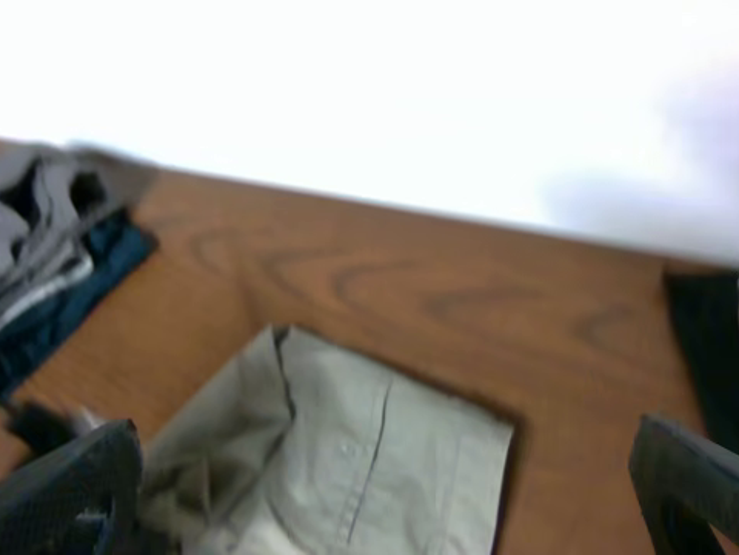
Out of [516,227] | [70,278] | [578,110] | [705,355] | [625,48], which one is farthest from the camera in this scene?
[70,278]

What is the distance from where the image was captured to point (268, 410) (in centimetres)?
47.0

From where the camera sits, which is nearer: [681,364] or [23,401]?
[681,364]

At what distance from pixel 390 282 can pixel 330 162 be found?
0.491 ft

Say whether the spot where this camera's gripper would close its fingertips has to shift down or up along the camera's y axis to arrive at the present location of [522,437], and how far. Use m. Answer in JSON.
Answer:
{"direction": "down", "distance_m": 0.094}

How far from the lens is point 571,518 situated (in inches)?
14.19

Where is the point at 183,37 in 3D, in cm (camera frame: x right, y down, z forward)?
(-17.4, -22.5, 46.9)

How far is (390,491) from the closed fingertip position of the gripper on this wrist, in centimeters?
33.9

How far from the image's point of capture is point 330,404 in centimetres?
45.7

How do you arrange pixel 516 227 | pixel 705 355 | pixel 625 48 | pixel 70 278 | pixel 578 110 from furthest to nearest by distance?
pixel 70 278 > pixel 516 227 > pixel 705 355 > pixel 578 110 > pixel 625 48

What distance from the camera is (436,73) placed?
1.253 feet

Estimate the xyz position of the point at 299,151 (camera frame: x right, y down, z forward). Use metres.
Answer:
(-0.077, -0.138, 0.550)

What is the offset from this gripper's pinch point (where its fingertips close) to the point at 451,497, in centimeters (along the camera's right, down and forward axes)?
(6.2, 13.7, 29.3)

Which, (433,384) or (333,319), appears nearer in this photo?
(433,384)

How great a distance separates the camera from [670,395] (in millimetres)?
385

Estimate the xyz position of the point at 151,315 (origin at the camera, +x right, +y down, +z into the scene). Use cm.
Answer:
(-24.7, 4.3, 57.2)

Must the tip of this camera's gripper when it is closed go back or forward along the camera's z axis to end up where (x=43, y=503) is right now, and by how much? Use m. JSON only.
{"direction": "back", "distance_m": 0.024}

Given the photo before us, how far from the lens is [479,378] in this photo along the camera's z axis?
1.421 feet

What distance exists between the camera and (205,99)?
541mm

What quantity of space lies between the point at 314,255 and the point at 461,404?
9.16 inches

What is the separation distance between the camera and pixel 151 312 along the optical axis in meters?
0.57

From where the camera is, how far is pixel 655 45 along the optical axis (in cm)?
29.6

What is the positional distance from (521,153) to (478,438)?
0.24m

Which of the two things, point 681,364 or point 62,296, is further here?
point 62,296

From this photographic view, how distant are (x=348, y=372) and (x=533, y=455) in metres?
0.18

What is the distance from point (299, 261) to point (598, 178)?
0.31 m

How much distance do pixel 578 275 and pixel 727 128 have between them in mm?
174
